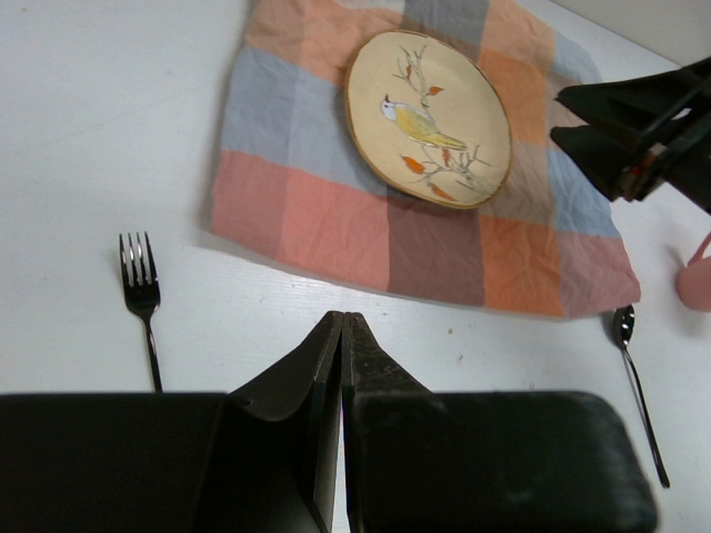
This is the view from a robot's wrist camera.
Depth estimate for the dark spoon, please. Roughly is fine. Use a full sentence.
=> The camera is separated from the dark spoon by 499 mm.
